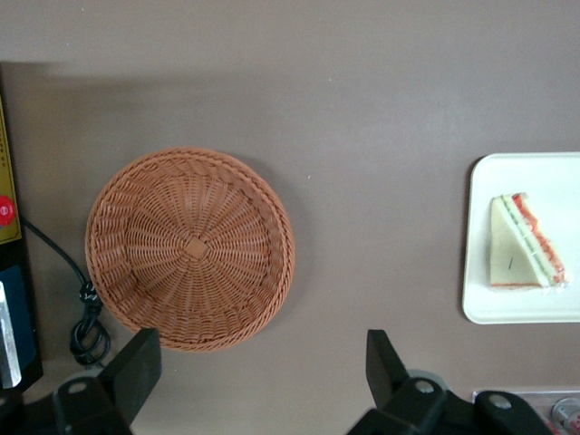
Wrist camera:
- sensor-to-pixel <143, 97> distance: 50.2 centimetres
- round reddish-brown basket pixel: <190, 249>
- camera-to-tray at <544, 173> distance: 52.3 centimetres
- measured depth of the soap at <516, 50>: No soap in this image
